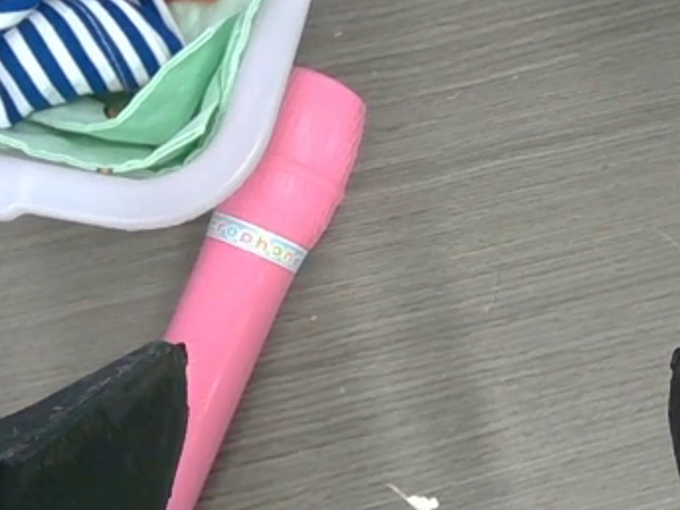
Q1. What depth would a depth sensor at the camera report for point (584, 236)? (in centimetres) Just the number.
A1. 33.5

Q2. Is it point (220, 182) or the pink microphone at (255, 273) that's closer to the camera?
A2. point (220, 182)

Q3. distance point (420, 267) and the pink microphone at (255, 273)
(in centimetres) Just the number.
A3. 6.9

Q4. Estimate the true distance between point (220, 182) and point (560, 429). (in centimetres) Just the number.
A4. 16.9

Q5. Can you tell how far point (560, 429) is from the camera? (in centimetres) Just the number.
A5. 32.3

